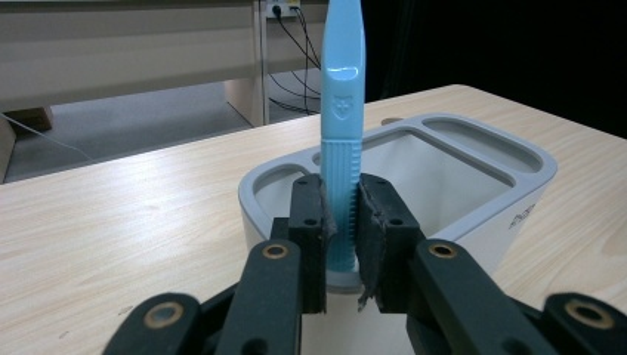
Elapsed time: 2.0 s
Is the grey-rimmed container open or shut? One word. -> Open
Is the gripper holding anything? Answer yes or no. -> Yes
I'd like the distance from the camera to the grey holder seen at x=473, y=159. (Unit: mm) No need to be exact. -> around 158mm
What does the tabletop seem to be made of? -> The tabletop seems to be made of light wood or wood laminate.
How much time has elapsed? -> The elapsed time is 2.0 s.
